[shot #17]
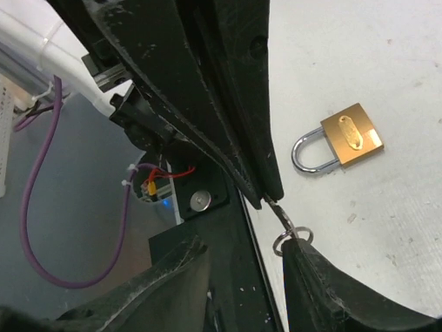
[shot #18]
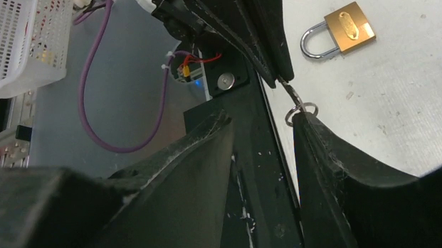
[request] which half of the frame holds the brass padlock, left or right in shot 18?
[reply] Right
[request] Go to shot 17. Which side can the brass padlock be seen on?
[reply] Right
